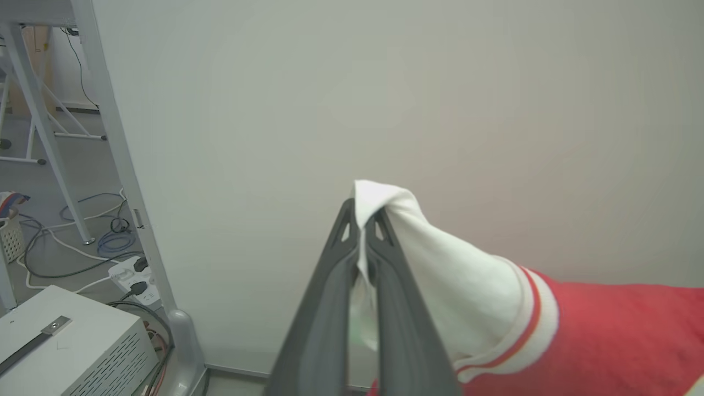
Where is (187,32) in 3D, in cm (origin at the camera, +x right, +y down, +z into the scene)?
(-16.0, -15.3, 25.6)

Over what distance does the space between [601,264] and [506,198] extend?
0.172 metres

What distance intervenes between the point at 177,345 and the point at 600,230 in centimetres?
69.7

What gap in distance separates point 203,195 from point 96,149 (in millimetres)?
1942

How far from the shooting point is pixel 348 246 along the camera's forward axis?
0.079 metres

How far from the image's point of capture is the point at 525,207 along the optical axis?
30.8 centimetres

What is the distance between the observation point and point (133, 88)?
28.8 cm

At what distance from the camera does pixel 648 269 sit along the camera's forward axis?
1.095ft

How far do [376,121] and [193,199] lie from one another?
0.256m

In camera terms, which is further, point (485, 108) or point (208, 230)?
point (208, 230)

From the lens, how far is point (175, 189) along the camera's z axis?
34.4cm

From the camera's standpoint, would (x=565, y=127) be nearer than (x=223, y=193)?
Yes

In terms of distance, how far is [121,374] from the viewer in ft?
1.653

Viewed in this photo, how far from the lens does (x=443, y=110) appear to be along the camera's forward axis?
0.269 m

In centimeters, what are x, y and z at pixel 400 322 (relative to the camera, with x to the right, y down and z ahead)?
(1.1, 2.9, 5.9)

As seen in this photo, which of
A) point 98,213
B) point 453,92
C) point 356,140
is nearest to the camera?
point 453,92

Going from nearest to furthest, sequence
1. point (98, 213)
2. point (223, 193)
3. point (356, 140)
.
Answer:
point (356, 140)
point (223, 193)
point (98, 213)

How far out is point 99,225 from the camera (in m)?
1.008

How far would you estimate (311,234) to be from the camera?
1.155 feet

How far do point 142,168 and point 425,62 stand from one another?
357mm

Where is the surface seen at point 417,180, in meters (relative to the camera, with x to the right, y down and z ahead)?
(0.075, -0.010, 0.305)

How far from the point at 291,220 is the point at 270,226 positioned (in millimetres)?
31

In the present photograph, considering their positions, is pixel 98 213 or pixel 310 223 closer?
pixel 310 223
